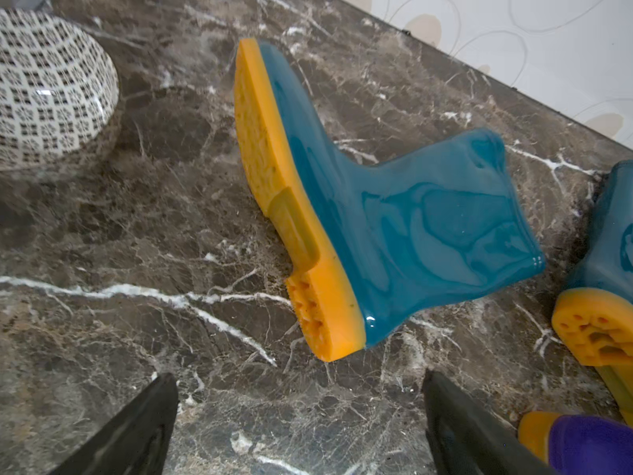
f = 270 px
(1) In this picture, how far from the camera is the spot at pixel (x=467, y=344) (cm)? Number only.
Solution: 28
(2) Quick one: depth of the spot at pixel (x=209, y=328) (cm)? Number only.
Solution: 21
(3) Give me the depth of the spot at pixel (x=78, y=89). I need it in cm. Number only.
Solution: 20
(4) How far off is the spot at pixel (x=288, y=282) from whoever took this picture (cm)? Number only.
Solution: 22
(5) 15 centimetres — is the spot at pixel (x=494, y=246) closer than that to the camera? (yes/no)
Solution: No
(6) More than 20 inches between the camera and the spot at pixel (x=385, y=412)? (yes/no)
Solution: No
